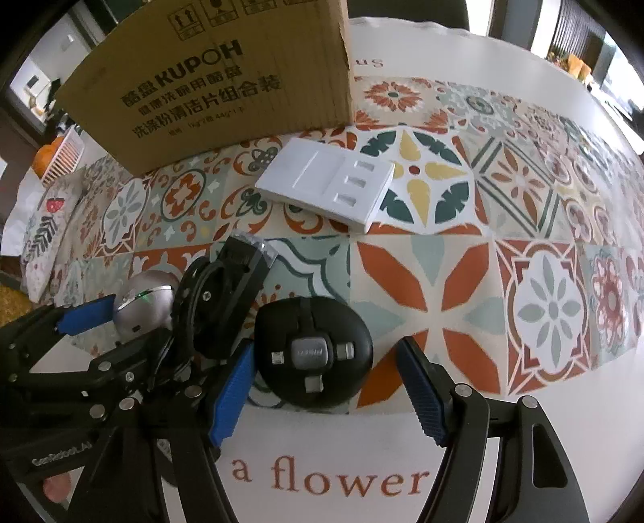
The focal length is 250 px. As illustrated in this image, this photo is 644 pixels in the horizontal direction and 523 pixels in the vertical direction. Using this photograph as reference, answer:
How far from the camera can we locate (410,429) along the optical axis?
10.9cm

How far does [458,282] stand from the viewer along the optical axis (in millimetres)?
127

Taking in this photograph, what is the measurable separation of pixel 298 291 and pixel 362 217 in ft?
0.176

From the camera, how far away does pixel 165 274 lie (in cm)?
13.8

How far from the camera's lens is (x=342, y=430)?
0.114 meters

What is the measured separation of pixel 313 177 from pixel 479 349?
13.8cm

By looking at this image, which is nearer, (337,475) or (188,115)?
(337,475)

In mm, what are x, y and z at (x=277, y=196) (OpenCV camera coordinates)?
(-29, -49, 143)

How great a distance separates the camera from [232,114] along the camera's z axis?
14.7 centimetres

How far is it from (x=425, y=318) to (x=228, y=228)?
13.6cm

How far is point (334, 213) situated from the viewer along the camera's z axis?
13.1 cm

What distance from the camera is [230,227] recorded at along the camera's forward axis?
0.516 ft

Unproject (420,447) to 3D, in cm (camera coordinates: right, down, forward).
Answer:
(5.1, 9.3, 10.4)

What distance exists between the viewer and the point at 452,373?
0.114 metres

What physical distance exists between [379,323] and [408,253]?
0.043 metres

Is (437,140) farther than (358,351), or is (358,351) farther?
(437,140)

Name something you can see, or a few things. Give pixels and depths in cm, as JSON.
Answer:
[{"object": "cardboard box", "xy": [226, 81], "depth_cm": 11.6}, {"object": "white switch plate", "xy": [328, 187], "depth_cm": 13.6}, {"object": "black clamp", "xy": [230, 298], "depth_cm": 11.9}]
